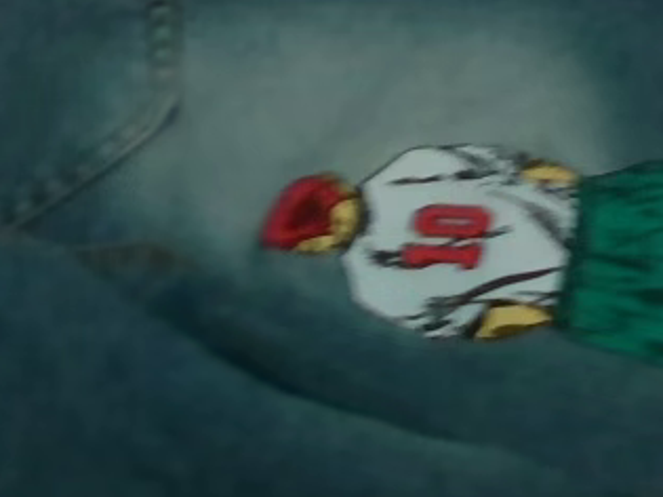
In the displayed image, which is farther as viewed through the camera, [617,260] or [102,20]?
[102,20]

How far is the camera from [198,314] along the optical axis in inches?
12.30

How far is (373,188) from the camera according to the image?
32.4cm

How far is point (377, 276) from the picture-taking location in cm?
30.8

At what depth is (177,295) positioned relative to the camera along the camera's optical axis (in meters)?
0.32

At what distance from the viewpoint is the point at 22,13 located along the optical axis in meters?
0.39

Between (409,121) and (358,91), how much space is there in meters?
0.02

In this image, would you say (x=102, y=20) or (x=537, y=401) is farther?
(x=102, y=20)

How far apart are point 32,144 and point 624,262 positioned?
165 millimetres

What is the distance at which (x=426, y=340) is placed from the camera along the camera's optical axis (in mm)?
295

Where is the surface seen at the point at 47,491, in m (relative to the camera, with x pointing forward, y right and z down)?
(0.288, -0.063, 0.054)

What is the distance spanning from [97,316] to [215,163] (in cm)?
5.9

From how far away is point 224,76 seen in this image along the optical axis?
0.36 metres

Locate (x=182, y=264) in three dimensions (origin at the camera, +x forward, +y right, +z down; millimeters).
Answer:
(323, -37, 4)

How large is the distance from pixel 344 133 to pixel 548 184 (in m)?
0.06

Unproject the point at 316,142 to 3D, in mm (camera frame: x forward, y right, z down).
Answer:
(337, -4, -28)

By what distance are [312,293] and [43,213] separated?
0.266 ft

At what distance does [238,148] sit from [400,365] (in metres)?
0.08

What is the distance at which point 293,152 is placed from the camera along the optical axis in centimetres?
33.7

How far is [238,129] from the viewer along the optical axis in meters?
0.35
